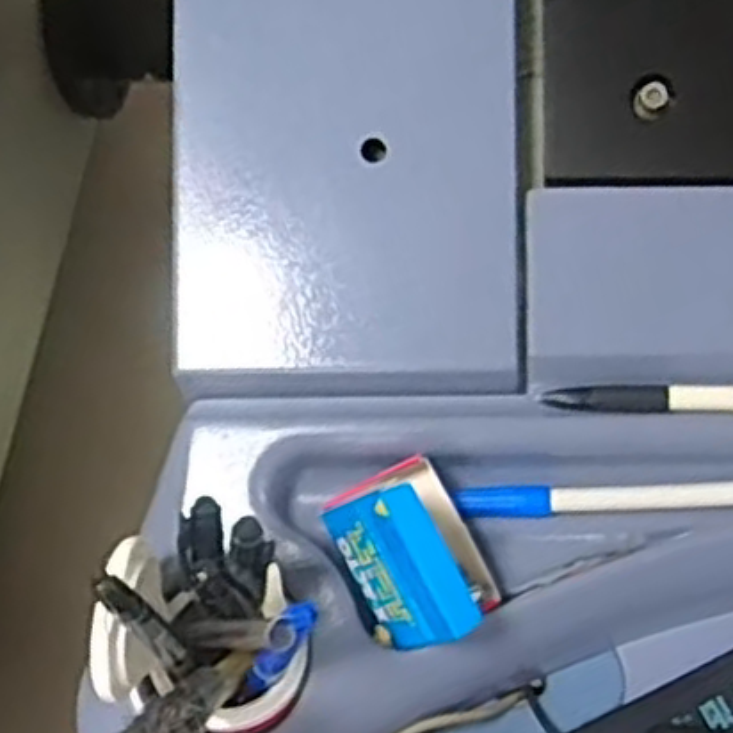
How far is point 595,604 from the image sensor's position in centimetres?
41.4

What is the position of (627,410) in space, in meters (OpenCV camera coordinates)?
(0.094, 0.016, 0.394)

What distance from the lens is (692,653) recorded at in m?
0.408

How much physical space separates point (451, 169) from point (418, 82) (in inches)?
1.30

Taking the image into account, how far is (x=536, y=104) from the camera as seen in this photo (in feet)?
1.388

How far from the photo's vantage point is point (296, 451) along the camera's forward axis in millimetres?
405

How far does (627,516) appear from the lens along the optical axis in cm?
40.2

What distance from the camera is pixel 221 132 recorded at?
423 mm

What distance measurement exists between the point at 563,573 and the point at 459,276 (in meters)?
0.113

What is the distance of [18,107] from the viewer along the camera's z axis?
47.25 inches

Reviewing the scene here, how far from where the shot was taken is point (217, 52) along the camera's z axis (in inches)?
16.80

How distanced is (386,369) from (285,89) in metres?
0.107

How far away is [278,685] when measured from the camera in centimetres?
37.7

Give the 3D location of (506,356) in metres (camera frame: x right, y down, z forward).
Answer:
(0.050, -0.003, 0.399)

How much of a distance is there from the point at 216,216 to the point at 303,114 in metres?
0.048

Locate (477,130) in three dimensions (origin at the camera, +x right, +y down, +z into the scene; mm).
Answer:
(41, -83, 406)
